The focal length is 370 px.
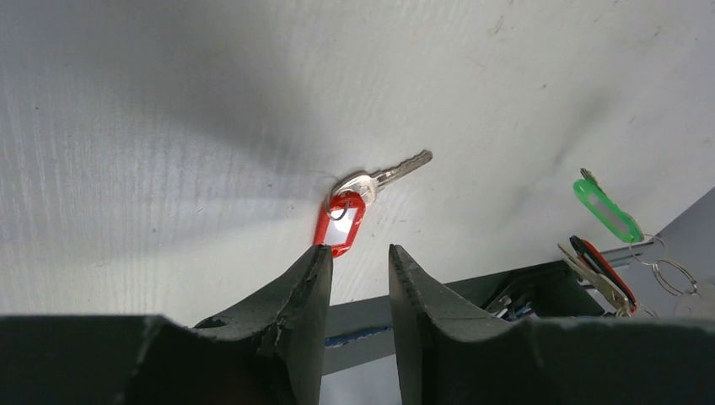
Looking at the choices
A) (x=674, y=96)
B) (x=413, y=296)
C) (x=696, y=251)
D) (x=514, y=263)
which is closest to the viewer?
(x=413, y=296)

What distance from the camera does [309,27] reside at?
11.9 centimetres

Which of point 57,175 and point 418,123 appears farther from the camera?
point 418,123

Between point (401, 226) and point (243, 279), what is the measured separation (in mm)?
105

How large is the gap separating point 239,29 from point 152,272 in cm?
10.7

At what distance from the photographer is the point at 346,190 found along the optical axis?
183 mm

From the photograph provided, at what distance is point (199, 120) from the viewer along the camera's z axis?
0.394ft

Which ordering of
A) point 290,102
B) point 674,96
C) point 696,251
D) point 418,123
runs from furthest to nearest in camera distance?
point 696,251 → point 674,96 → point 418,123 → point 290,102

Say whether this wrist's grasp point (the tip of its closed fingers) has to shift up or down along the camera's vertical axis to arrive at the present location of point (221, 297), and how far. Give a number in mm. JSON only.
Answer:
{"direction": "down", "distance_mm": 30}

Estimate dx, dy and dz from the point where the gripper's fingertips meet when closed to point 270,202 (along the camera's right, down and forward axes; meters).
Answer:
(-0.040, -0.020, 0.014)

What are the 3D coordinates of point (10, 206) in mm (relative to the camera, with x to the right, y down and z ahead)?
(-104, 0, 106)

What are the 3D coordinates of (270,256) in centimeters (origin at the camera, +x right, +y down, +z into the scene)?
(-4.8, 2.6, 19.0)

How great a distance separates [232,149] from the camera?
13.5cm

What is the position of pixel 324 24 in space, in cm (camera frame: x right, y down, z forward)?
(-1.3, -6.0, 12.1)

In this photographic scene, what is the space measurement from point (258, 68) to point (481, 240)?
258mm

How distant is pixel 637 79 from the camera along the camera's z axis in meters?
0.256

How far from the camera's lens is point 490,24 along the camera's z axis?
0.525 feet

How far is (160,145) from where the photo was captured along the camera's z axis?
0.119 metres

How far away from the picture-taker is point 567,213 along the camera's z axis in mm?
362

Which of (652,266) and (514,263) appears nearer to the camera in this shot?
(514,263)

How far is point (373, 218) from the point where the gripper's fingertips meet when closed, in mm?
67

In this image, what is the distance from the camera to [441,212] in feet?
0.846

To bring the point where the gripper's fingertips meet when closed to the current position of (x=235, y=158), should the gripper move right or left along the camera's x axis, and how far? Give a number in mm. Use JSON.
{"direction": "left", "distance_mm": 46}

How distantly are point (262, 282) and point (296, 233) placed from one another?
1.50 inches

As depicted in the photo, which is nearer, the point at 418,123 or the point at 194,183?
the point at 194,183

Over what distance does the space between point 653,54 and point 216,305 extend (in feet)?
1.040

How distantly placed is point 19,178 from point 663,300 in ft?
2.555
